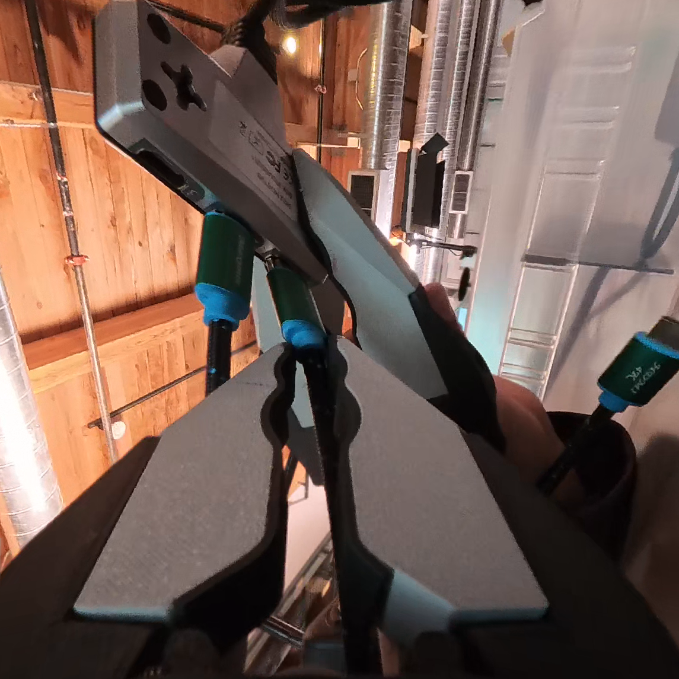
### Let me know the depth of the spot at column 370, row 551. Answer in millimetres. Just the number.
69

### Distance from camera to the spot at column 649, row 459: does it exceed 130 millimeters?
yes

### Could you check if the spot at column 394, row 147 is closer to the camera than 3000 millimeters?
no

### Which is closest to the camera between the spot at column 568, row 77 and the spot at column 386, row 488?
spot at column 386, row 488

